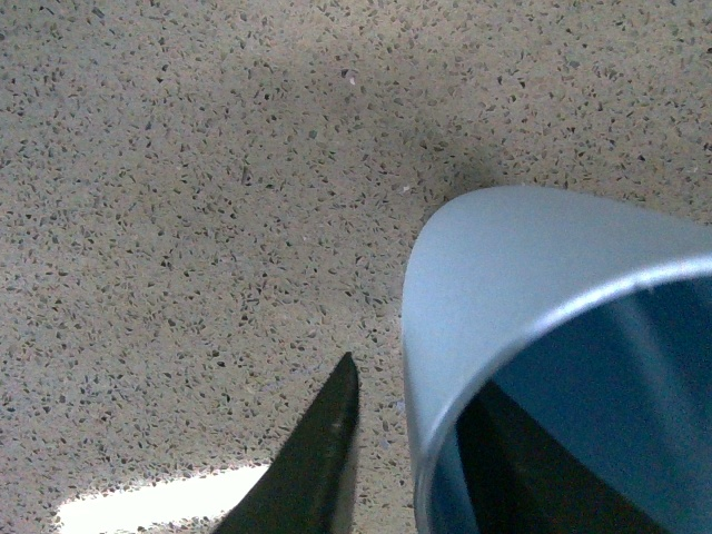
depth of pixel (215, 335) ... 7 inches
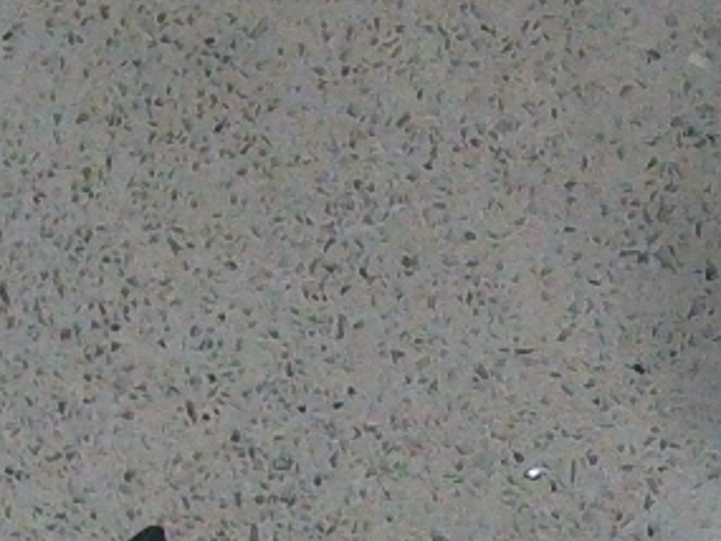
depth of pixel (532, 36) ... 9 inches
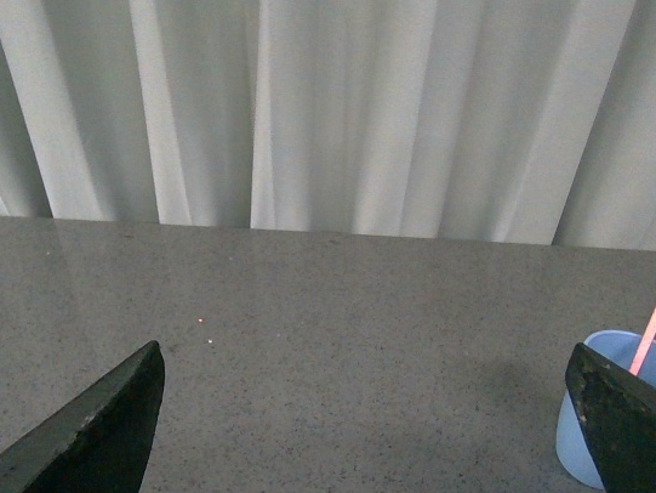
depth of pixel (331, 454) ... 15 inches
